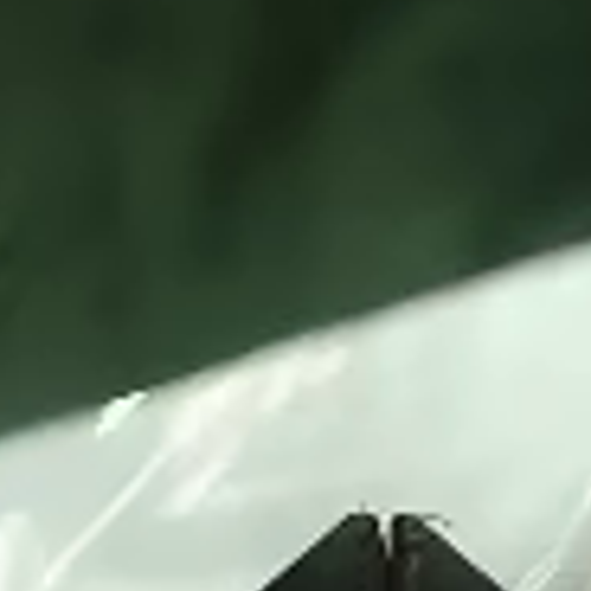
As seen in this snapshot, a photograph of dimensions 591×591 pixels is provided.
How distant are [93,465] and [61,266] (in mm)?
35

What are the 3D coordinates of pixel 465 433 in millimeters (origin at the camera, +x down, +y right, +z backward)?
(30, 37, -333)

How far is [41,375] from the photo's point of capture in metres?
0.245

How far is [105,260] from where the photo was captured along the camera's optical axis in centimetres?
25.0

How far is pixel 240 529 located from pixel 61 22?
10.1cm

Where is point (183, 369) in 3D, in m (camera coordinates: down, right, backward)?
(0.013, -0.019, -0.267)

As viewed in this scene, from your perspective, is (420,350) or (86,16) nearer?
(86,16)

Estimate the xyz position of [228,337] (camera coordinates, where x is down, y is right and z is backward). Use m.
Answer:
(0.007, -0.012, -0.272)

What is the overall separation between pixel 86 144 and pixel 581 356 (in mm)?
160

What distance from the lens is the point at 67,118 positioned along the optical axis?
239mm

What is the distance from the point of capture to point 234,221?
26.7cm

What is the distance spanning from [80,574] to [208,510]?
2.9 cm

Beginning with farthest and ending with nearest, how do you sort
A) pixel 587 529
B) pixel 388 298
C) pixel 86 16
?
pixel 587 529 > pixel 388 298 > pixel 86 16

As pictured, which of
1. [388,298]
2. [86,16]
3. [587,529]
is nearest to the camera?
[86,16]

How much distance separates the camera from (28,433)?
0.807ft

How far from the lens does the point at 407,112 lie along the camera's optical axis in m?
0.289

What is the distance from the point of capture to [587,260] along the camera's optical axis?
35.7 cm

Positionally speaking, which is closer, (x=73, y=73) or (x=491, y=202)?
(x=73, y=73)

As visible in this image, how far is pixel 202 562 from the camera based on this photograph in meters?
0.279

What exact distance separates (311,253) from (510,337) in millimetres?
76

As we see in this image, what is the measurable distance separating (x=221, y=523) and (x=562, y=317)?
0.362ft

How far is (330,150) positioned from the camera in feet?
0.913

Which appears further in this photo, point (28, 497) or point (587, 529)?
point (587, 529)
